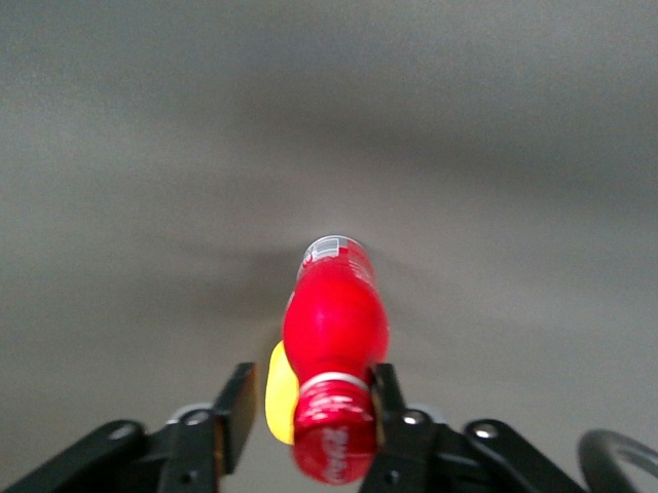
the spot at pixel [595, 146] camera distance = 284 mm
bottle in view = true
